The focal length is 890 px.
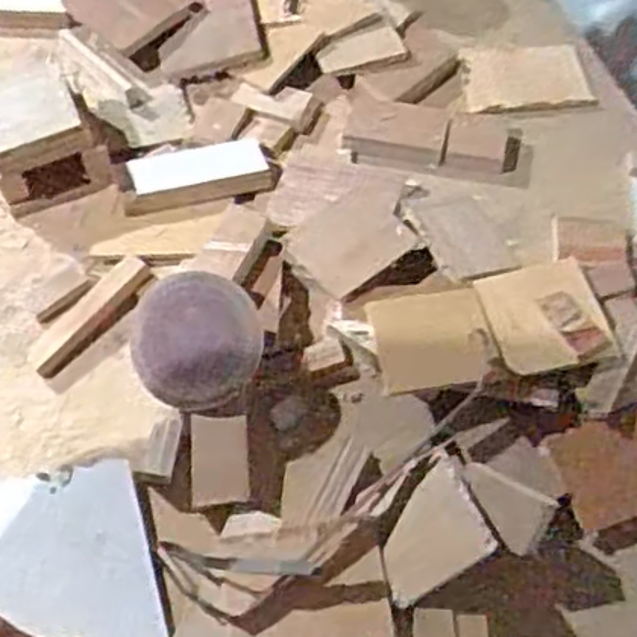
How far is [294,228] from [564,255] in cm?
17.9

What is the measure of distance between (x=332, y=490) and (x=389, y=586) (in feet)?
0.215

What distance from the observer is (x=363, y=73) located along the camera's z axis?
672 millimetres

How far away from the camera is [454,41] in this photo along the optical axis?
2.288 ft

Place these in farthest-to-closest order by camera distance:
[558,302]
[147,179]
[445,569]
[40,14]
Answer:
[40,14] → [147,179] → [558,302] → [445,569]

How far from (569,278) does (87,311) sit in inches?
12.52

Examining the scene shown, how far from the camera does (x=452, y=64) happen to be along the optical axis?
0.680 metres

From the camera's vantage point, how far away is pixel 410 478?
506 mm

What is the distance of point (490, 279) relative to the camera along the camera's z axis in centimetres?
57.5

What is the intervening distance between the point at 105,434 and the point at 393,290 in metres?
0.204

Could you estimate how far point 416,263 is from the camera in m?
0.583

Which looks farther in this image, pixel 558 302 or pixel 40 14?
pixel 40 14

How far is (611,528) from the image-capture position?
51.6cm

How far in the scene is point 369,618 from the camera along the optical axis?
1.600 feet

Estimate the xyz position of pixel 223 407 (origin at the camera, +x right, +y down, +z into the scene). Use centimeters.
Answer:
(-5.7, 5.3, 53.8)

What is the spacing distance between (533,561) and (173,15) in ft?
1.564

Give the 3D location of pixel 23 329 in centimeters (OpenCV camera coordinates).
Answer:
(-19.8, 0.8, 59.5)

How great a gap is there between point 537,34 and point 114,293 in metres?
0.396

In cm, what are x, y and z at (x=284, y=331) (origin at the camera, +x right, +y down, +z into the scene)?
(-2.2, 0.8, 57.3)

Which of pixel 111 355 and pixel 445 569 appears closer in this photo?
pixel 445 569

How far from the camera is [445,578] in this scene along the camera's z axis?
49.0 cm

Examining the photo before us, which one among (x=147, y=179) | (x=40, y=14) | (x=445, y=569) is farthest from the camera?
(x=40, y=14)
